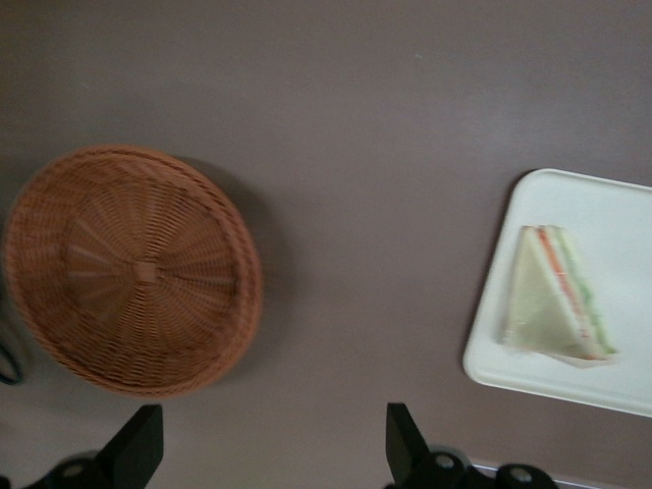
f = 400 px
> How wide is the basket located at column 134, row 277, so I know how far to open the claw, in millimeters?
About 289 mm.
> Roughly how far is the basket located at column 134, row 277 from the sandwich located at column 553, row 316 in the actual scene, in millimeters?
Best guess: 500 mm.
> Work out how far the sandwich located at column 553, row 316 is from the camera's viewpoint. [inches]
Looks like 17.9 in.
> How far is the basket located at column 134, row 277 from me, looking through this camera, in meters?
I'd estimate 0.483 m.
